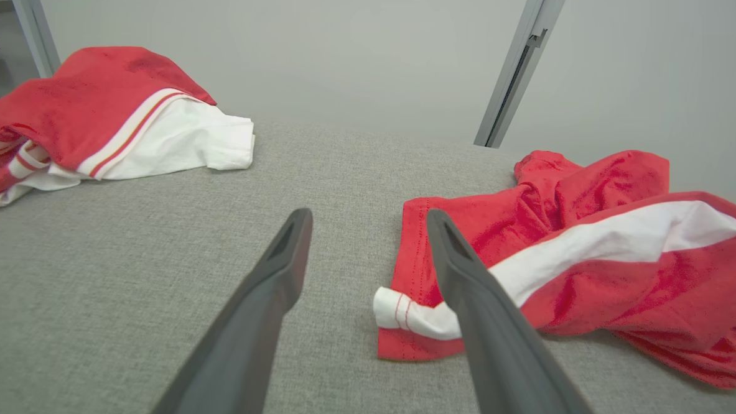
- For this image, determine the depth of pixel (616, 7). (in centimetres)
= 51
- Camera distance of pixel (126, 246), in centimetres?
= 19
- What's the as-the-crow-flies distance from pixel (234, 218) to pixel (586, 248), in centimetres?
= 22
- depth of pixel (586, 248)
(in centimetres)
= 16
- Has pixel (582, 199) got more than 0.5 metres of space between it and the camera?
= Nope.
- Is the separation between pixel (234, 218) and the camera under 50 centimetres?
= Yep.
